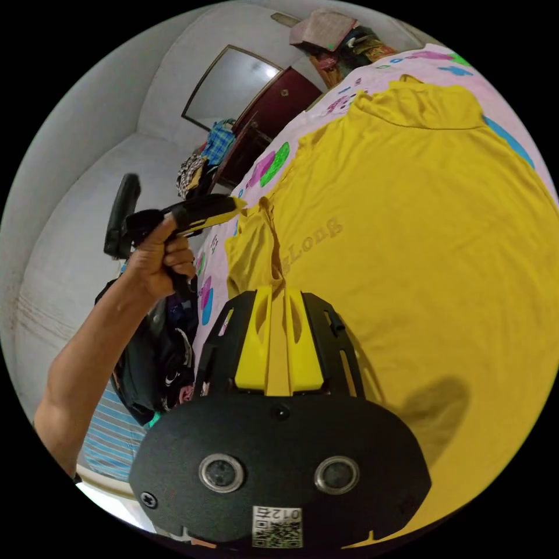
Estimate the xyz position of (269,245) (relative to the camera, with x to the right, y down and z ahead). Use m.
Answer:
(-0.017, -0.064, 0.264)

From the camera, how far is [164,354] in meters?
0.489

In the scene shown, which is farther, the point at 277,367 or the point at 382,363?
the point at 277,367

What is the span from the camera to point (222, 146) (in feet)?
6.168

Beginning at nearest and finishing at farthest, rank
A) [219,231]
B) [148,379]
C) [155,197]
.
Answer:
[148,379] → [219,231] → [155,197]

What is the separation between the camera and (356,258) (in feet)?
0.456

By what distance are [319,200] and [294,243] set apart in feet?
0.221

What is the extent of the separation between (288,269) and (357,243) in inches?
3.82

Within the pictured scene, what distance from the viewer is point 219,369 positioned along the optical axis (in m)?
0.062

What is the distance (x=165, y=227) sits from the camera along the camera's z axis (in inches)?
5.96

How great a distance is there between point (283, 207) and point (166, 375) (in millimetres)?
690

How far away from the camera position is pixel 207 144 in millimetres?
1858

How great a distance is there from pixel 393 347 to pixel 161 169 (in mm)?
3312

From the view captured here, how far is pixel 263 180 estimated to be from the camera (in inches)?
16.12

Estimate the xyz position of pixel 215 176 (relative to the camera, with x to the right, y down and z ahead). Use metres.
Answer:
(-0.653, -1.089, 1.378)

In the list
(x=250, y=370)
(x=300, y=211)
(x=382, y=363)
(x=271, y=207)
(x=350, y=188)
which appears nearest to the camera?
(x=250, y=370)

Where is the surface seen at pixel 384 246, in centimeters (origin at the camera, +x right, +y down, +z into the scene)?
(8.8, -3.2, 12.0)

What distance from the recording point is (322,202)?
191 mm

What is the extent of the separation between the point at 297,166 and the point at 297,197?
90 mm

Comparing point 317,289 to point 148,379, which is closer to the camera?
point 317,289

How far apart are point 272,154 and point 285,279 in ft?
1.460

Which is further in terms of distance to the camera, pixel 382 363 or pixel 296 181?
pixel 296 181

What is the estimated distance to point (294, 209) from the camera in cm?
23.6
